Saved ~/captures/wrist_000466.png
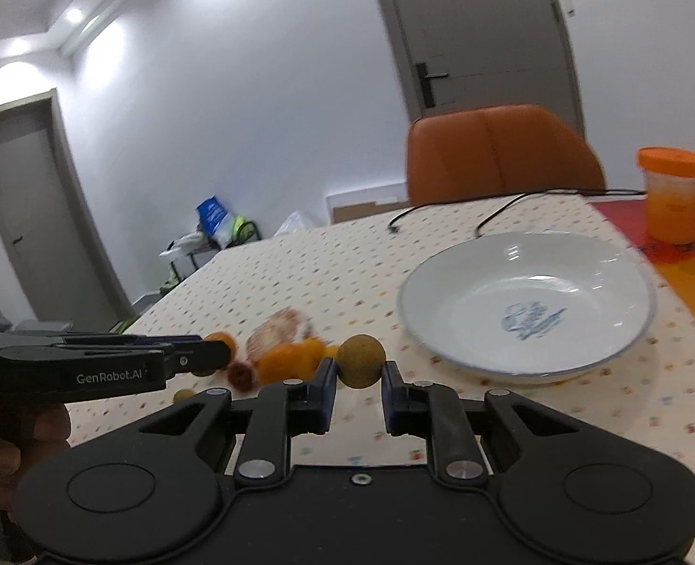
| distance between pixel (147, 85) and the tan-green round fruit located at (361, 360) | 8.1 feet |
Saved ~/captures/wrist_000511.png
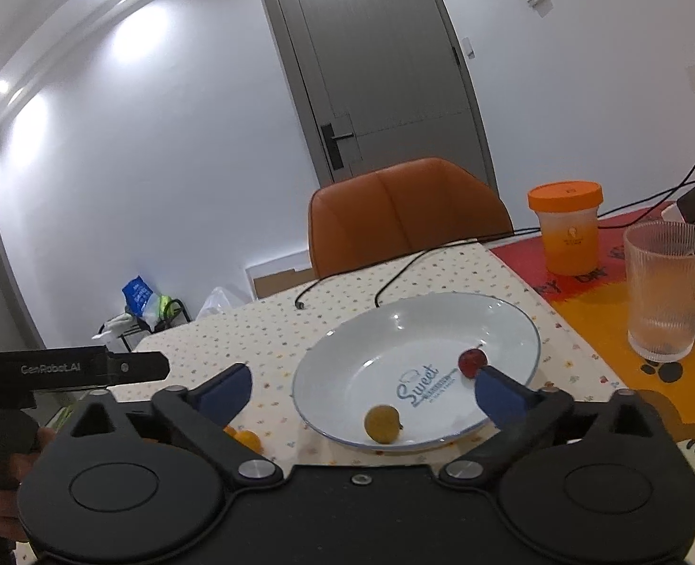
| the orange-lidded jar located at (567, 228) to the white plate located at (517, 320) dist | 0.6 feet |
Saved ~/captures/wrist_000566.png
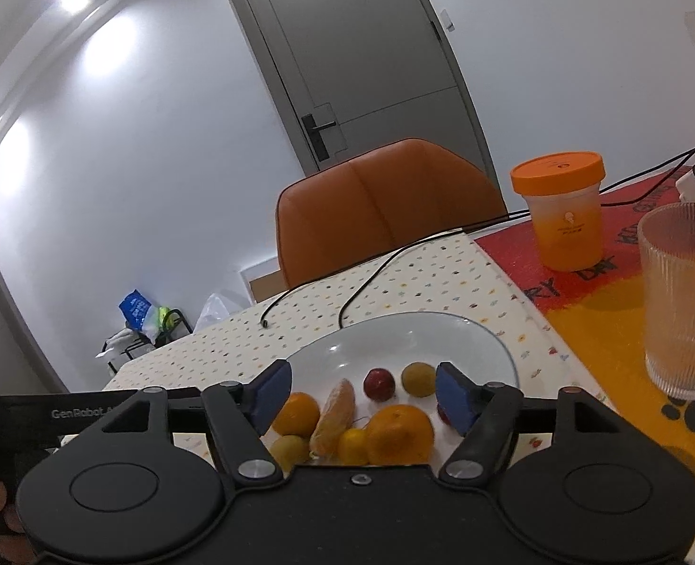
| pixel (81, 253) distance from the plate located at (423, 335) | 7.7 feet |
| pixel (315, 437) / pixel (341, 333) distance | 0.4 feet |
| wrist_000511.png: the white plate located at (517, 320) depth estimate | 0.9 feet |
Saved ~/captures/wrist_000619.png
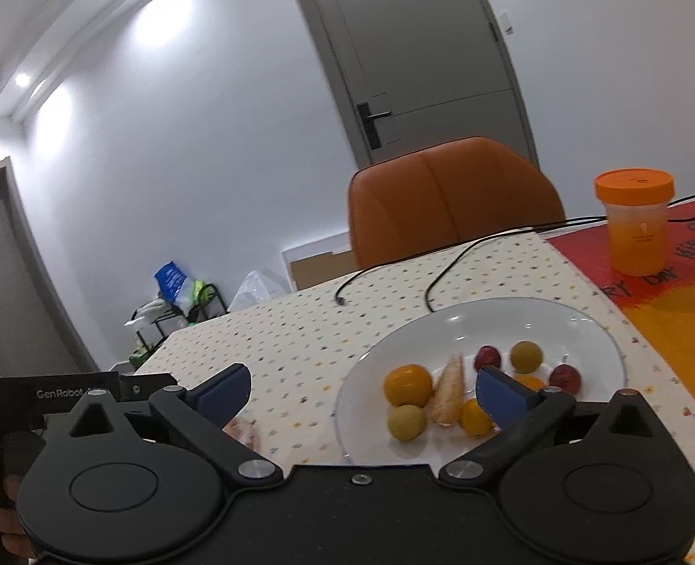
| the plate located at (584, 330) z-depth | 0.7 feet |
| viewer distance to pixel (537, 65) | 3.6 feet |
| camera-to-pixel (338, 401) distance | 0.8 feet |
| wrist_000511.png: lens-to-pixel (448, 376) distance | 0.9 feet |
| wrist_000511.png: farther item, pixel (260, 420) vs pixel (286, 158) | pixel (286, 158) |
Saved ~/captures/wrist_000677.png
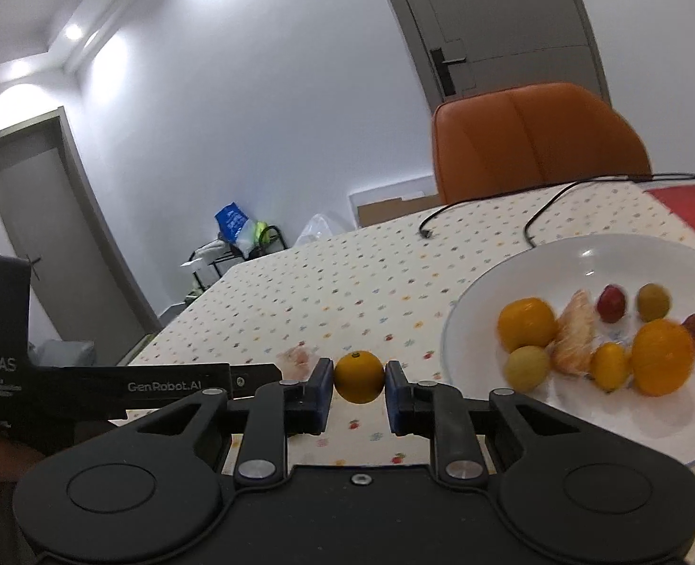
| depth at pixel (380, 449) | 0.6 feet |
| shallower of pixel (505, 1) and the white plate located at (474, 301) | the white plate located at (474, 301) |
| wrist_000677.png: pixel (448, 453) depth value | 0.2 feet |
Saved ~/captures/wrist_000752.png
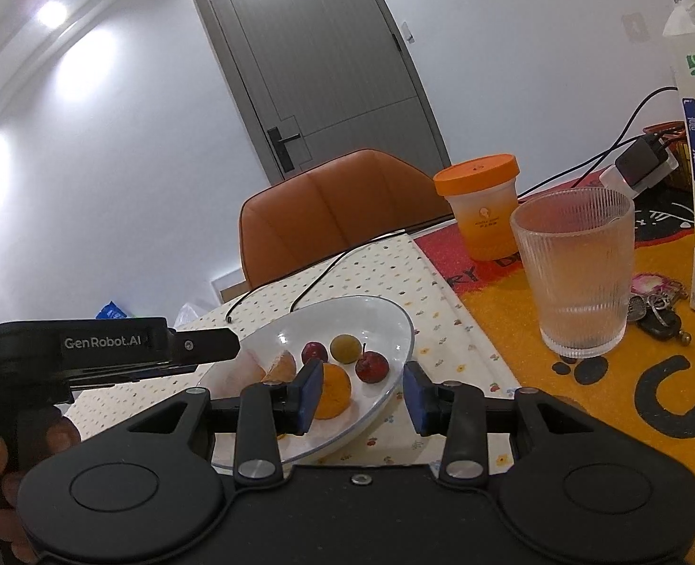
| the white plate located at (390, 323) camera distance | 1.0 feet |
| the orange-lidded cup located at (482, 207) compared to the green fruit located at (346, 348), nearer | the green fruit |
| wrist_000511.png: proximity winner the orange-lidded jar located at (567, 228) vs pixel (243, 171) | the orange-lidded jar located at (567, 228) |
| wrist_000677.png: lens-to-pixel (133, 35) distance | 5.2 feet |
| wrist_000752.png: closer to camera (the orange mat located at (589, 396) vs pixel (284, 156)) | the orange mat located at (589, 396) |
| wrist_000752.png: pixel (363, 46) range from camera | 4.8 feet |
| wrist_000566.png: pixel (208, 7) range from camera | 4.2 feet |
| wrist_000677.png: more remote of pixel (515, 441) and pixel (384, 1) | pixel (384, 1) |
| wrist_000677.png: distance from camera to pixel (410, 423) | 0.3 feet |
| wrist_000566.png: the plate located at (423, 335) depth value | 0.9 feet |
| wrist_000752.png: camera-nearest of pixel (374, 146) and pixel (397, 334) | pixel (397, 334) |
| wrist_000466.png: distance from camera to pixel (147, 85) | 5.8 feet |
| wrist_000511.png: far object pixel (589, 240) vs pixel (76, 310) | pixel (76, 310) |
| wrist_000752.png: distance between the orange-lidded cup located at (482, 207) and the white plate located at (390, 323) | 0.6 feet |
